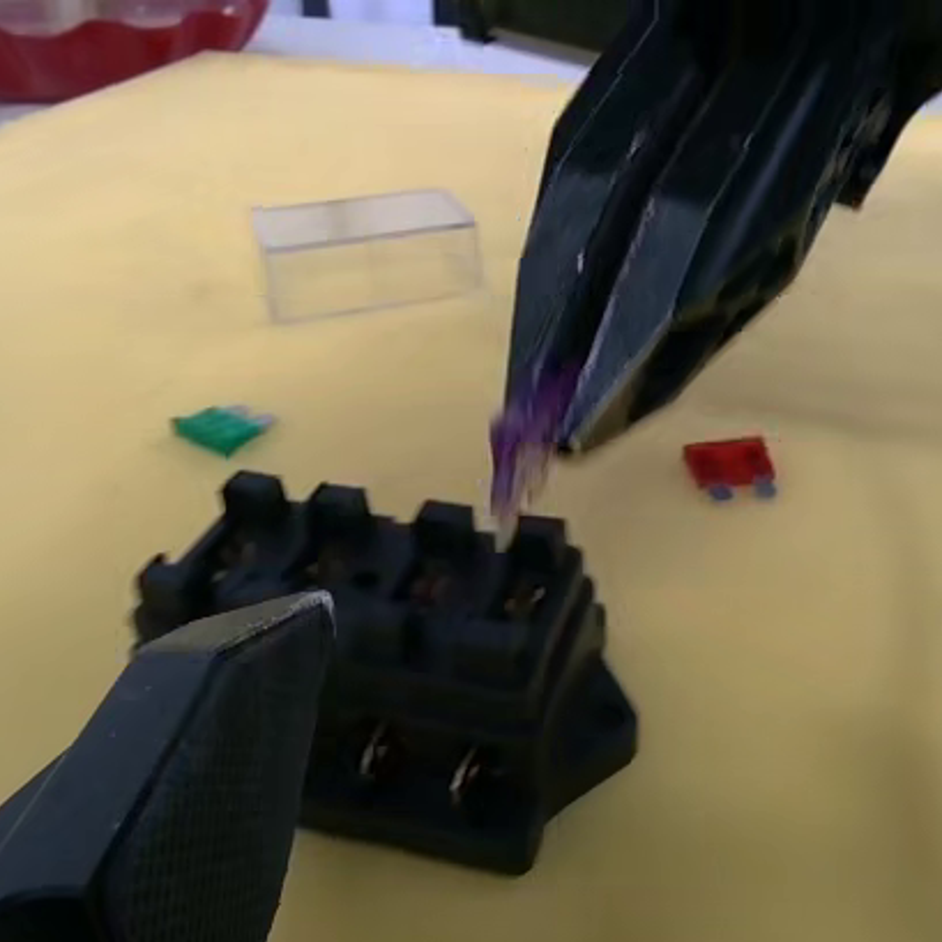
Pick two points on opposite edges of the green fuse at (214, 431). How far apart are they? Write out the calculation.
True span ≈ 2.5 cm
Edges: (173, 431), (266, 431)
Span in pixels = 266 − 173 = 93 px
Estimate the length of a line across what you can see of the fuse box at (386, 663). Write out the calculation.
True span ≈ 5.3 cm
Edges: (359, 840), (409, 521)
Span in pixels = √((409 − 359)² + (840 − 521)²) = 323 px
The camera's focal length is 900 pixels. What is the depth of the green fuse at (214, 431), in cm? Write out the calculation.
Depth = focal length × true span / span in pixels = 900 × 2.5 / 93 = 24.2 cm
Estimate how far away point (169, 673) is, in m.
0.073
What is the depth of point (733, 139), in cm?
10.3
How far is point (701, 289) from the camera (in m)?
0.100
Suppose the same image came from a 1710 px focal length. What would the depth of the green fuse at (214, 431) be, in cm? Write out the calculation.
Depth = focal length × true span / span in pixels = 1710 × 2.5 / 93 = 46.0 cm
